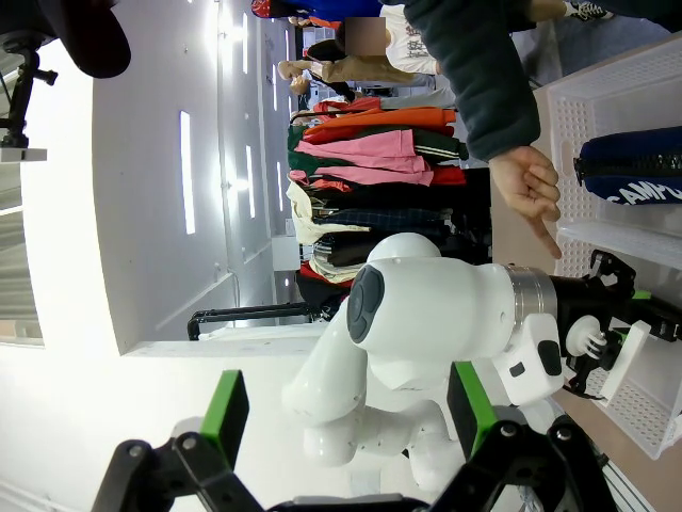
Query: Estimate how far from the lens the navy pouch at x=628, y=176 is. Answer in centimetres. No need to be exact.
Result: Around 33 centimetres.
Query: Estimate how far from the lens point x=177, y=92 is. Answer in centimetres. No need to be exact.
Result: Around 284 centimetres.
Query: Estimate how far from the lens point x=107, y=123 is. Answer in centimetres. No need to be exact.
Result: Around 181 centimetres.
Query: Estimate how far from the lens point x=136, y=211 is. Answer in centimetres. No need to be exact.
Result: Around 223 centimetres.
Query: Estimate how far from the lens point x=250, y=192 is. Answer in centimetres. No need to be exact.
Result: Around 544 centimetres.
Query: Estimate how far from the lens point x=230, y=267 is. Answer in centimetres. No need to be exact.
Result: Around 434 centimetres.
